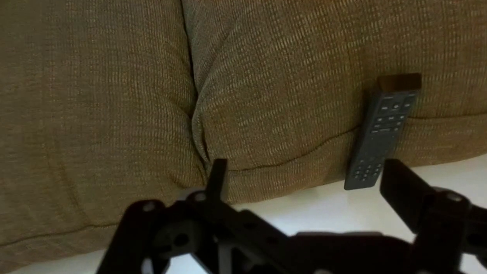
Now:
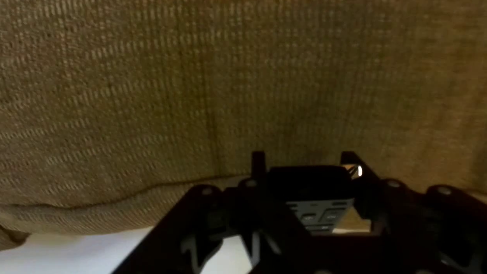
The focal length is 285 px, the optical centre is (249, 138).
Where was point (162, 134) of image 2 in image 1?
[338, 101]
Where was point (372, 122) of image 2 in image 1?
[458, 68]
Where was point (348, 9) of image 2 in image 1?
[434, 13]
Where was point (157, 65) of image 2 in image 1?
[338, 62]
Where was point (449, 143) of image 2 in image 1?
out of view
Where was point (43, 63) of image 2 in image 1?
[279, 74]
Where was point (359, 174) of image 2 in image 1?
on the gripper
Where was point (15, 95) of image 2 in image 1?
[263, 94]
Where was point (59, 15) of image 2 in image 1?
[286, 49]
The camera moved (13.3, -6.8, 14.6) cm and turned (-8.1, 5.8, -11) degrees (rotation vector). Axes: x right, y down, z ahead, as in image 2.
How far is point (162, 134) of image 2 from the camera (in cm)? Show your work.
In image 1: (338, 101)
Lens distortion: small
Without the rotation = (338, 101) rotated by (8.1, -5.8, 11) degrees = (318, 76)
Shift in x = 318 - 162 = 156 px
Pixels from centre = 318 - 249 = 69 px
Depth = (focal length · move right - pixels from centre · move ahead) / shift = (285 · 13.3 - 69 · 14.6) / 156 = (3790.5 - 1007.4) / 156 = 2783.1 / 156 = 17.8 cm
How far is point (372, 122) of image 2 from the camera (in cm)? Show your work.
In image 1: (458, 68)
Lens distortion: small
Without the rotation = (458, 68) rotated by (8.1, -5.8, 11) degrees = (435, 68)
Shift in x = 435 - 372 = 63 px
Pixels from centre = 435 - 249 = 186 px
Depth = (focal length · move right - pixels from centre · move ahead) / shift = (285 · 13.3 - 186 · 14.6) / 63 = (3790.5 - 2715.6) / 63 = 1074.9 / 63 = 17.1 cm
